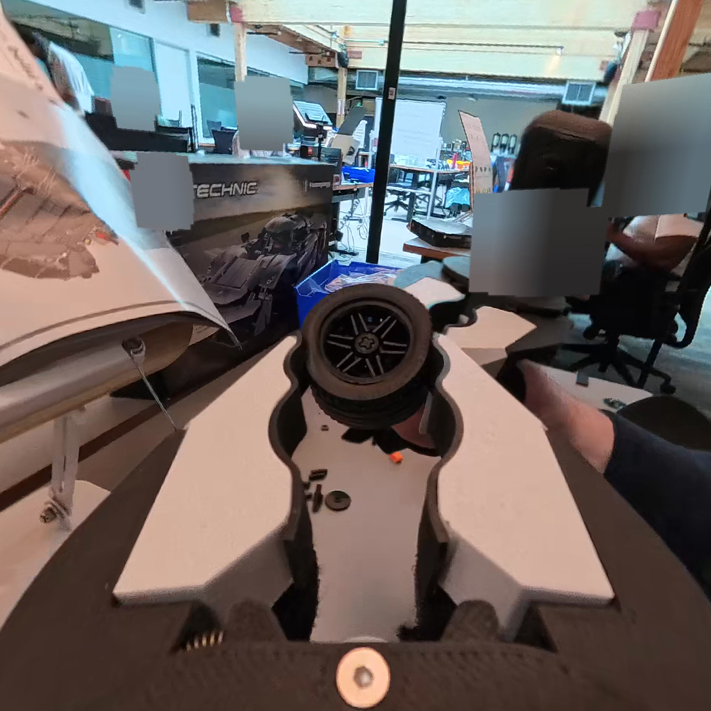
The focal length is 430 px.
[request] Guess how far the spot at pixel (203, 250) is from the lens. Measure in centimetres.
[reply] 51.4 centimetres
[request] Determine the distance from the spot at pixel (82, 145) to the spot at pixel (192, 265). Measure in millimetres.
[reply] 200 millimetres
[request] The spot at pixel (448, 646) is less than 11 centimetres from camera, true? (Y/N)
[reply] Y
